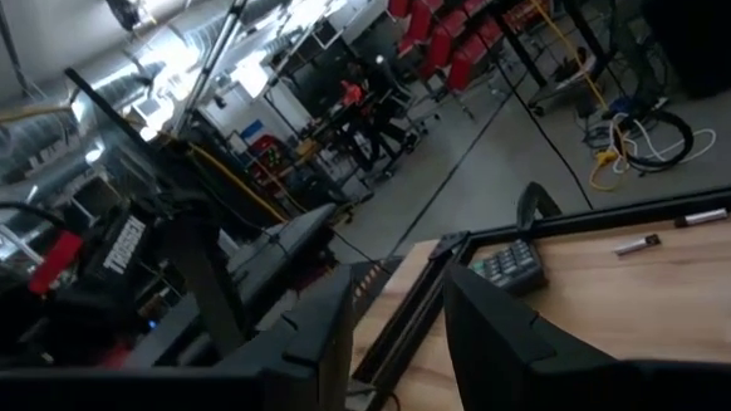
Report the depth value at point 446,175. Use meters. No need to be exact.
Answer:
about 3.53 m
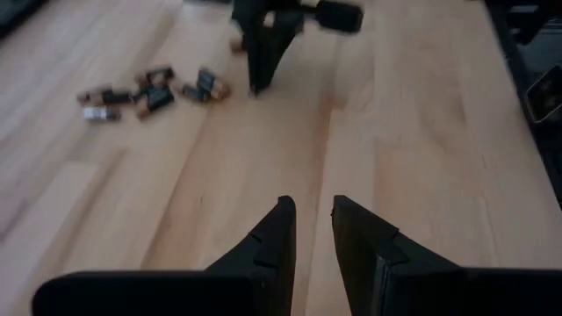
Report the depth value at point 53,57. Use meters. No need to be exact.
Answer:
about 0.41 m
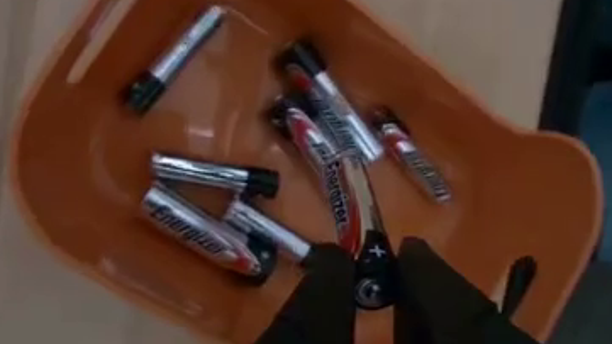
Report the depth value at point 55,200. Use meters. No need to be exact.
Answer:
about 0.14 m
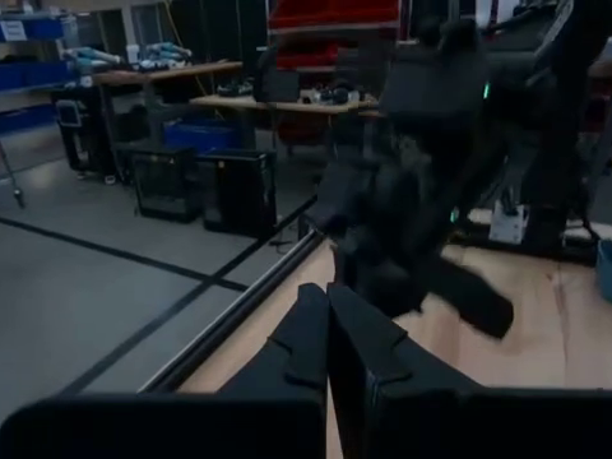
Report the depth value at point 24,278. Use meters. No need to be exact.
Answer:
about 2.31 m
